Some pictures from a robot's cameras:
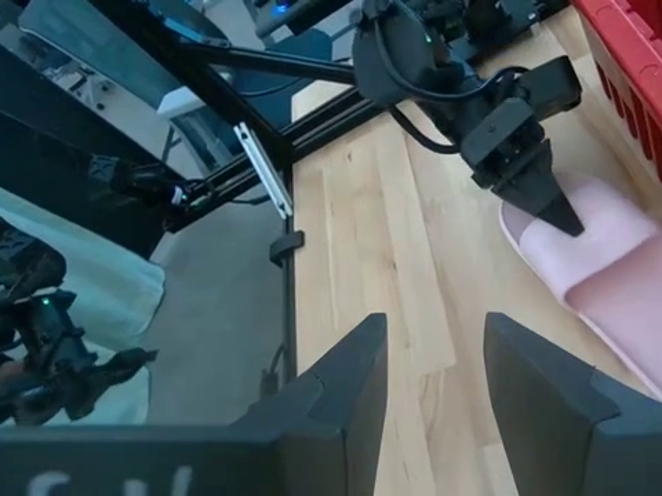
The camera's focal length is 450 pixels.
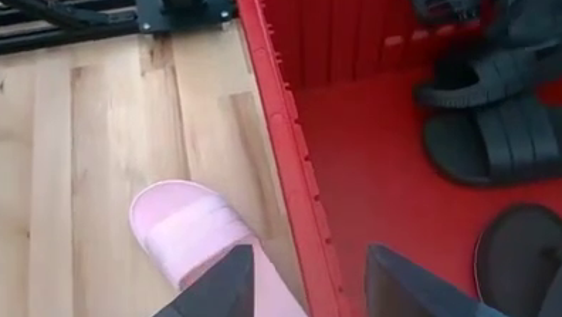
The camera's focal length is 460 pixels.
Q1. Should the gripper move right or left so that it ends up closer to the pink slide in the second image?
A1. left

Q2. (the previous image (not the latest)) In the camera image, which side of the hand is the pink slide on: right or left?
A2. right

